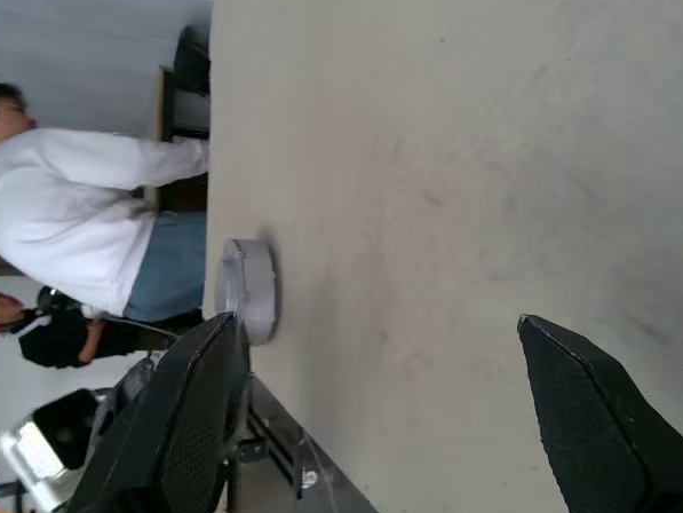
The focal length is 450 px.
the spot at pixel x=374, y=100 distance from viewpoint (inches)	9.8
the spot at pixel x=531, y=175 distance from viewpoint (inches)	6.1
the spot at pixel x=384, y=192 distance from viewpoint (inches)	9.5
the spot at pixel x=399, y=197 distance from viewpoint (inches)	9.0
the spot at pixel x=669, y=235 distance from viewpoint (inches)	4.6
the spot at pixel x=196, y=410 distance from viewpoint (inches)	2.9
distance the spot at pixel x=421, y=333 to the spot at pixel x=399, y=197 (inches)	2.7
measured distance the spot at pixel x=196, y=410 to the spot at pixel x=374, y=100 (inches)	8.3
